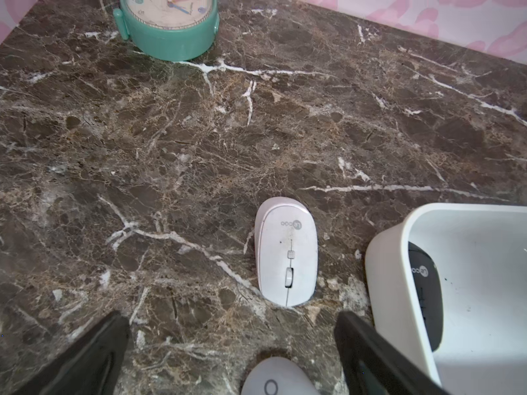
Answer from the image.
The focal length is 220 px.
The end-effector-frame vertical offset from the gripper line to the grey mouse @ (275,378) comes out to 10.8 centimetres down.
Aligning the TCP with the white mouse @ (286,251) requires a shift to the right.
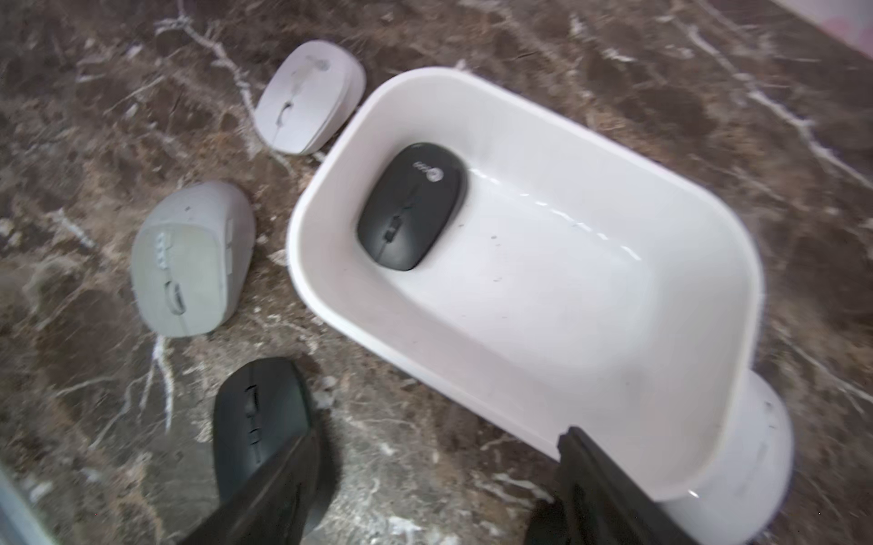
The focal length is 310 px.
The end-effector-frame vertical offset from the gripper line to the mouse @ (412,206) comes out to 3.2 centimetres up.
Aligning the TCP with the shallow white plastic storage box @ (519,118) requires a shift to the right.
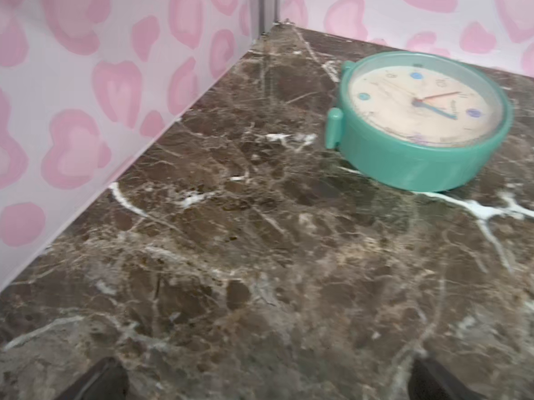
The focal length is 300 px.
The end-effector-frame vertical offset from the gripper line to the clock @ (422,120) comes out to 3.9 centimetres up.
Aligning the TCP with the clock @ (422,120) requires a shift to the right.
